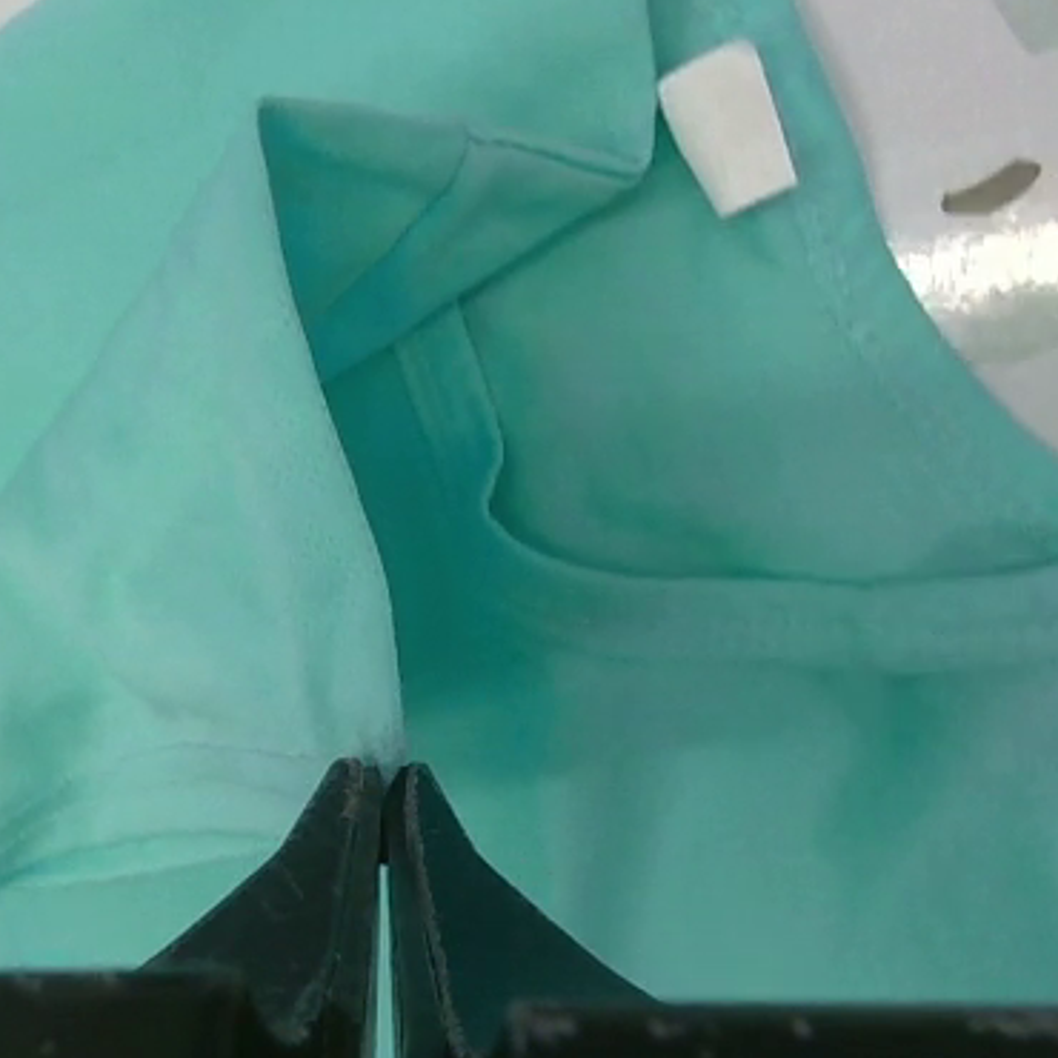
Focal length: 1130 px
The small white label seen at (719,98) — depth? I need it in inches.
6.9
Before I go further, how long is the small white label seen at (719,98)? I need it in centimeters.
2.5
